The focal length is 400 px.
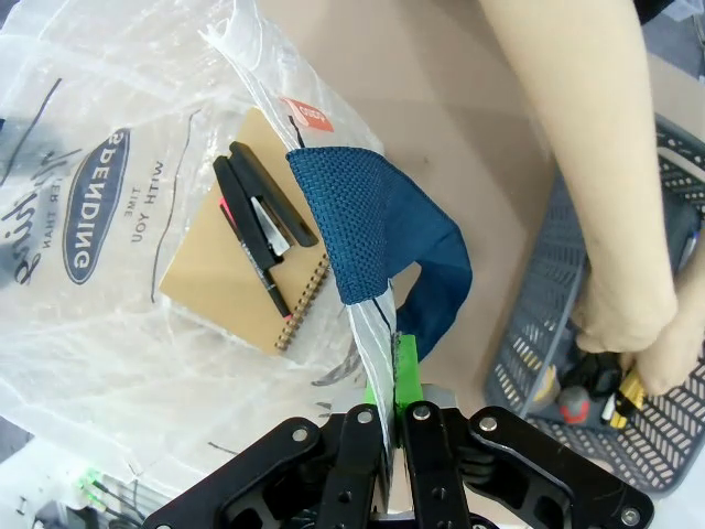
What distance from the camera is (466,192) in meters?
0.377

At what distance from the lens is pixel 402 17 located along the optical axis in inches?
14.30

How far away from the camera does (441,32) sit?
14.29 inches

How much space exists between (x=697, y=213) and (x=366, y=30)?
0.440 m

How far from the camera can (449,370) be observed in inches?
15.40

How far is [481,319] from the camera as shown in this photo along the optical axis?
386 millimetres

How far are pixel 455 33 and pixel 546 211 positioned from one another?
210 millimetres

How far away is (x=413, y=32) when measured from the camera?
0.365m

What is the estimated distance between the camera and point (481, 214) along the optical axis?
1.240 feet

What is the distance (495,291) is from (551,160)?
149mm

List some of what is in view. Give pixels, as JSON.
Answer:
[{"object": "black stapler", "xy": [259, 198]}, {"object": "store", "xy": [661, 441]}, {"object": "brown spiral notebook", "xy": [226, 282]}]

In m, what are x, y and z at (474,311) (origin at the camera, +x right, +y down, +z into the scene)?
(0.116, 0.039, 0.385)

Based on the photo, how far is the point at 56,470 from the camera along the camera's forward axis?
17.47 inches

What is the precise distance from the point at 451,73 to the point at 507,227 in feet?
0.551

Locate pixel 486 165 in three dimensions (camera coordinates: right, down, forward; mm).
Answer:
(127, -105, 374)
